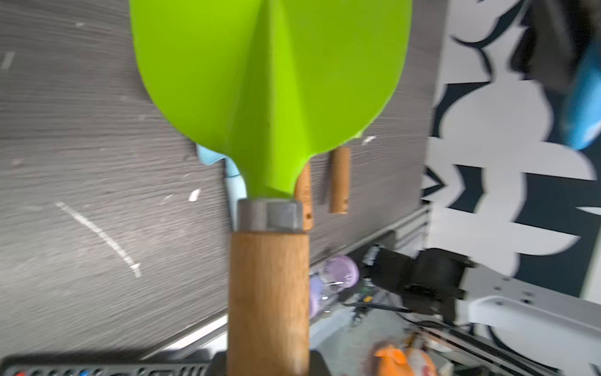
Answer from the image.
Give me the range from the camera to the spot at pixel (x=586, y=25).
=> ~151 mm
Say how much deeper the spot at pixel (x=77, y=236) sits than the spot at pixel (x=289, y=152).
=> ~93 mm
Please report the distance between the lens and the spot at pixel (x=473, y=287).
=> ~413 mm
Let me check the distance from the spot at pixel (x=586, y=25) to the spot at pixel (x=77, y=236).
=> ~284 mm
